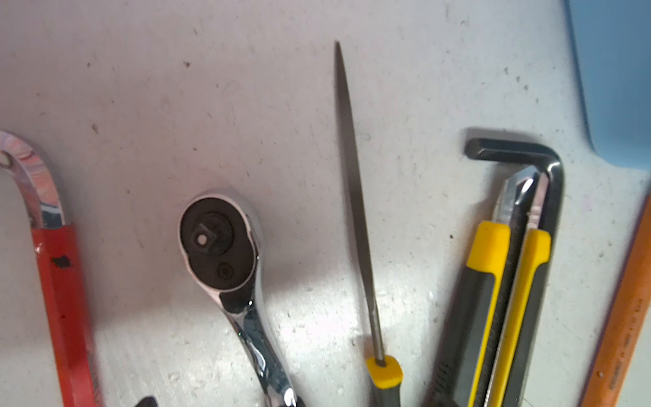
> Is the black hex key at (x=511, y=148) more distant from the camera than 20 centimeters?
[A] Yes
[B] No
[B] No
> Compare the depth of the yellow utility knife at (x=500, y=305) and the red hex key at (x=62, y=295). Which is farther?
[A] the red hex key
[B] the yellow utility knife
[B] the yellow utility knife
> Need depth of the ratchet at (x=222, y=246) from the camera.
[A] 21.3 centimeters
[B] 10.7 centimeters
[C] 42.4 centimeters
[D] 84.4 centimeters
[B] 10.7 centimeters
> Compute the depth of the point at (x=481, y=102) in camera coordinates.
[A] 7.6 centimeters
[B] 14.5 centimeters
[B] 14.5 centimeters
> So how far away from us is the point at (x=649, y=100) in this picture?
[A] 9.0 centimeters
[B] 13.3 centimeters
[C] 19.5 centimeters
[B] 13.3 centimeters
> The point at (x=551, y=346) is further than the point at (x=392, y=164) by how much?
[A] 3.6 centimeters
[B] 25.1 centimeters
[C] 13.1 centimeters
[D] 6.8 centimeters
[A] 3.6 centimeters
